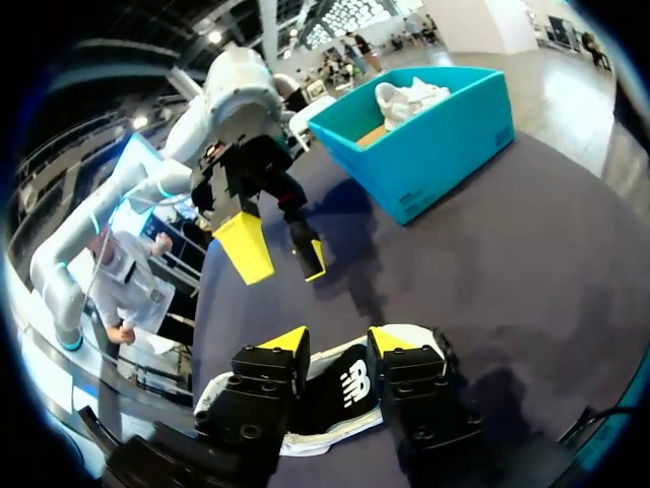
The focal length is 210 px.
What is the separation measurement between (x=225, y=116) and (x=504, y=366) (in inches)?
15.38

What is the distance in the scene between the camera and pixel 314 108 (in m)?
1.431

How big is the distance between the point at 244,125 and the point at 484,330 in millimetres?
312

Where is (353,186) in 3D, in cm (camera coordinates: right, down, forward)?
(3.1, -13.4, 44.0)

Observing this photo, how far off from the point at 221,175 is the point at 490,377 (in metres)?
0.287

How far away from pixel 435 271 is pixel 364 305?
0.103m

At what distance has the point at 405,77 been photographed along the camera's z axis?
39.7cm

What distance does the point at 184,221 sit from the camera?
108.07 inches

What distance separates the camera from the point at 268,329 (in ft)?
1.152

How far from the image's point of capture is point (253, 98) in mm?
178

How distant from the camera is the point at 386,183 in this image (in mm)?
253

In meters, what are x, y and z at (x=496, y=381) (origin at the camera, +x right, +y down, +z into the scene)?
(0.155, 0.130, 0.138)

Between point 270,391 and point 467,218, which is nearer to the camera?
point 270,391

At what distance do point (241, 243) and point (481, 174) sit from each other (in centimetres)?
34.7

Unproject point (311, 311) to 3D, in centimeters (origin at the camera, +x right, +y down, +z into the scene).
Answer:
(-4.4, 9.6, 32.1)

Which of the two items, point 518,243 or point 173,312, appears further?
point 173,312

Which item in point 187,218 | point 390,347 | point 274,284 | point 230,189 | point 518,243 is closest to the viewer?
point 390,347

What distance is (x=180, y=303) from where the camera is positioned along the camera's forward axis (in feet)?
3.541

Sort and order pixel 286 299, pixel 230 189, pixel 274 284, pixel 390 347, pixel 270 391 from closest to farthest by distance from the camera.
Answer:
pixel 270 391
pixel 390 347
pixel 230 189
pixel 286 299
pixel 274 284

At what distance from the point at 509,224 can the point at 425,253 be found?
127 mm

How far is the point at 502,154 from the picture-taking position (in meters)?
0.264

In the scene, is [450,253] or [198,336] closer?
[450,253]

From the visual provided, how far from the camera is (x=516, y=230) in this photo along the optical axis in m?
0.202
